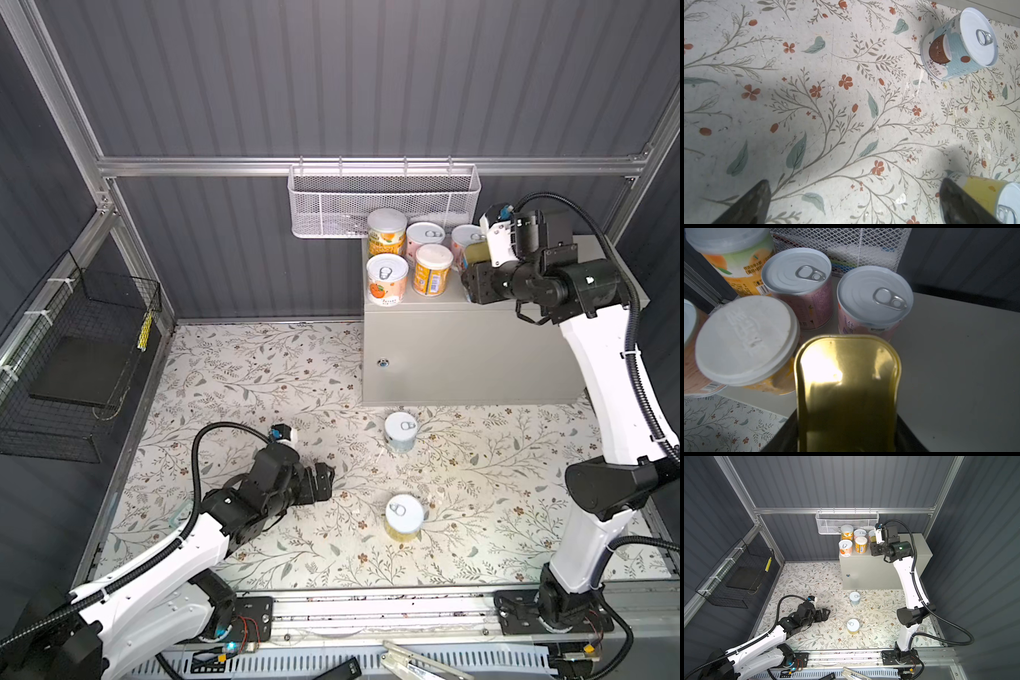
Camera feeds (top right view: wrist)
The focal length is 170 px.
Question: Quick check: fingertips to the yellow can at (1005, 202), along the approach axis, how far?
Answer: 5 cm.

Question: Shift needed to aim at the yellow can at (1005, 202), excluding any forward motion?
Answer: Slide 16 cm right and 9 cm down.

